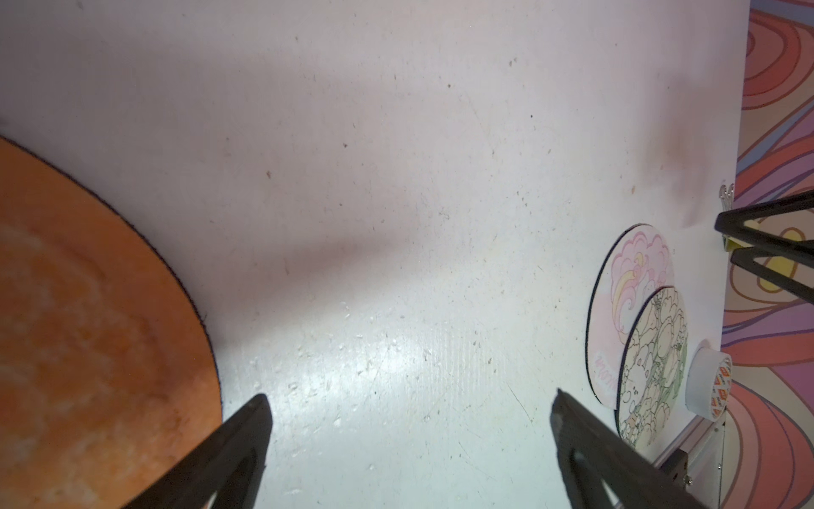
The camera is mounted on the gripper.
For the TCP to aim directly at the orange coaster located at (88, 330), the required in-plane correction is 0.102m to the left and 0.026m up.
The approach-axis offset between the TCP and the orange coaster is 0.008m.
